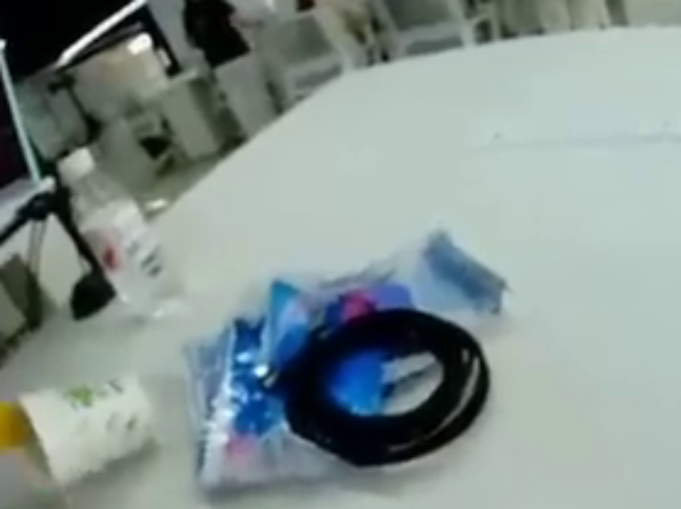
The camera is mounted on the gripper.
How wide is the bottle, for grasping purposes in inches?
2.2 inches
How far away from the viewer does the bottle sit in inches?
17.5 inches
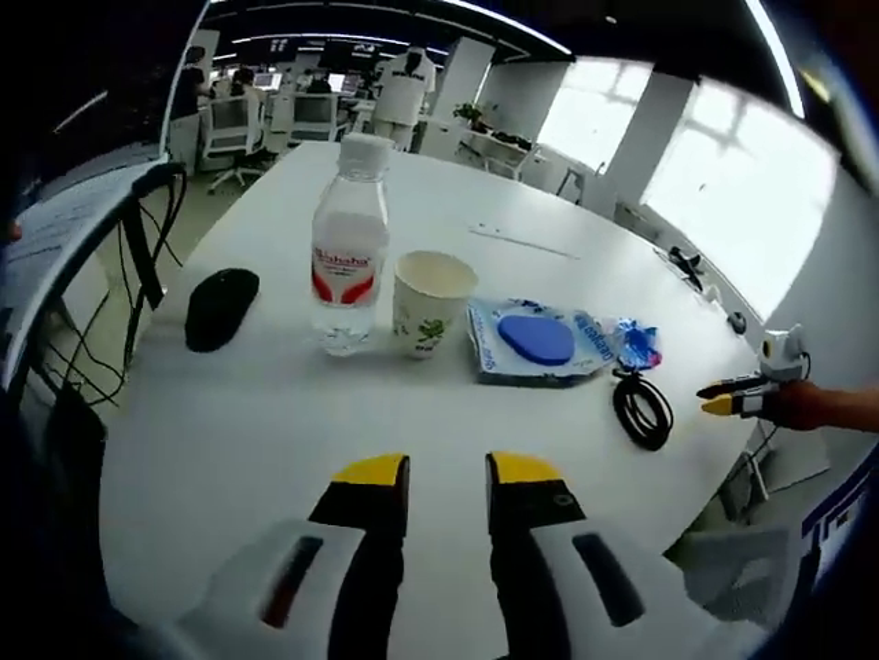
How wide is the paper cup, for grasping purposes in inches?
2.1 inches
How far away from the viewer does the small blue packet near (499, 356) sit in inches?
11.5 inches
